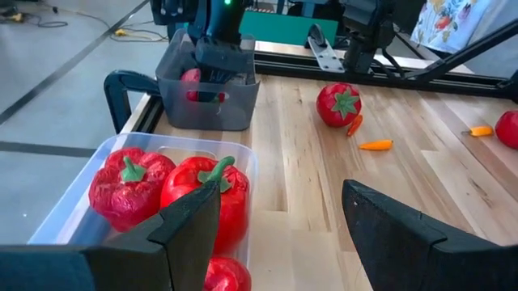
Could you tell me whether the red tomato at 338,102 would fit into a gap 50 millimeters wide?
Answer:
no
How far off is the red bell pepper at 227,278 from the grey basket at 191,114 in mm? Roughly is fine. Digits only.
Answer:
251
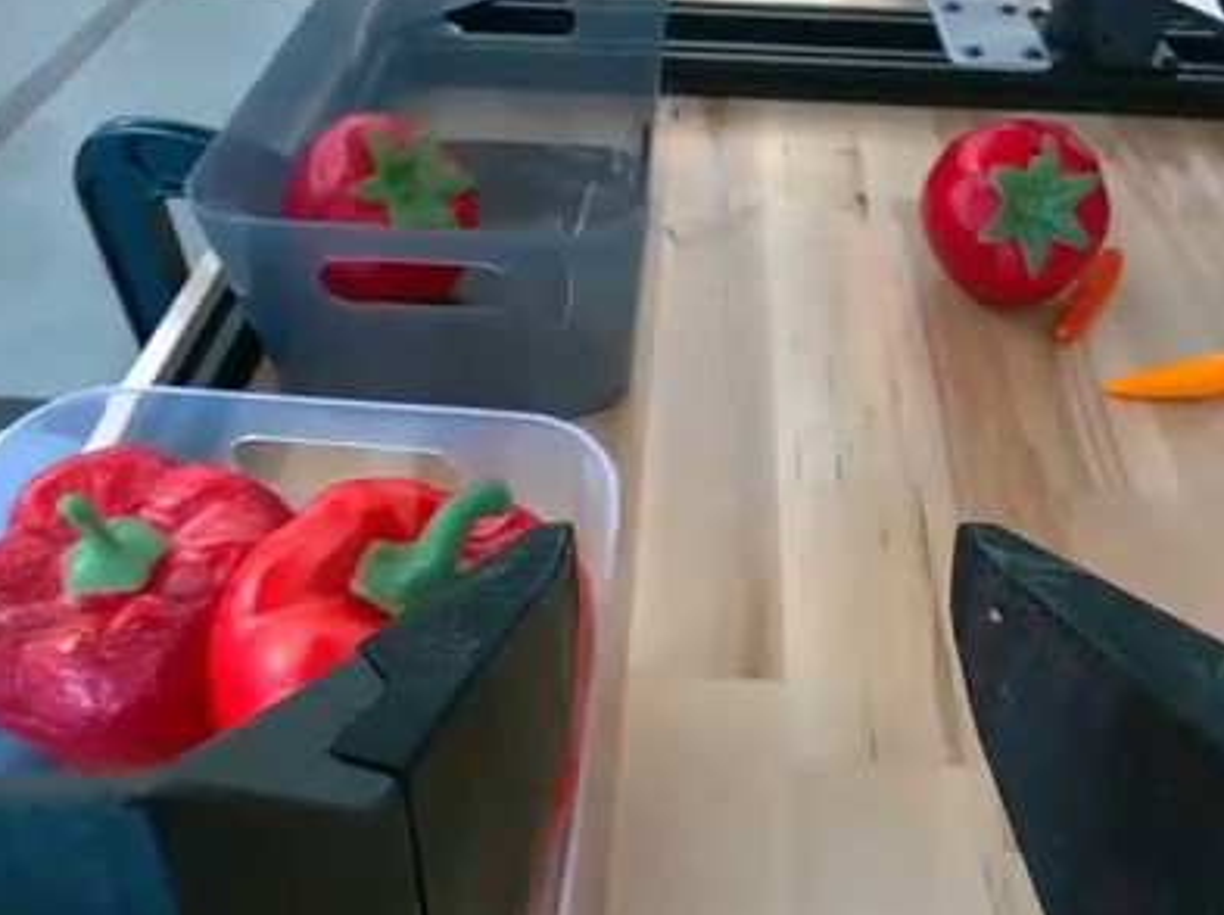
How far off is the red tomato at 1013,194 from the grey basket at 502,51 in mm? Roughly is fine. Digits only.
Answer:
227
